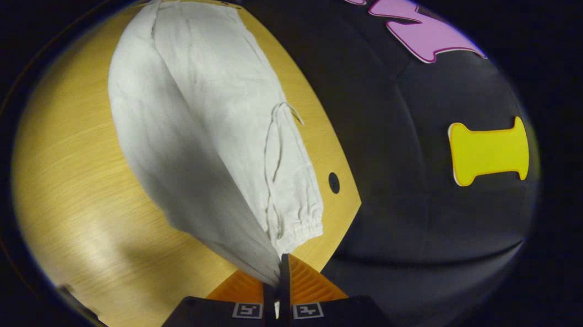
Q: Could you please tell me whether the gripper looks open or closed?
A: Closed, or nearly so
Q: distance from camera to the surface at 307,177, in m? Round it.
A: about 0.31 meters
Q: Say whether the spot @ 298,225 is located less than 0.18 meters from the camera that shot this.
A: no
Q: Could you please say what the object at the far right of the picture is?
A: A yellow cutout shaped like a letter I
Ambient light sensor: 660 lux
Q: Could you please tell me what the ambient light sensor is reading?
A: The ambient light sensor is reading 660 lux.
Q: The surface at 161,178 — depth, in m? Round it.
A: about 0.13 meters
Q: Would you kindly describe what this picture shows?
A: A gripper with orange ribbed parts is at the edge of a light wooden table, where a white cloth garment with a drawstring is lying, beside a dark surface with a yellow and a pink shape on it.
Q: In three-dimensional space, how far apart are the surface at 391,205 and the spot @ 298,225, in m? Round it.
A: about 0.34 meters
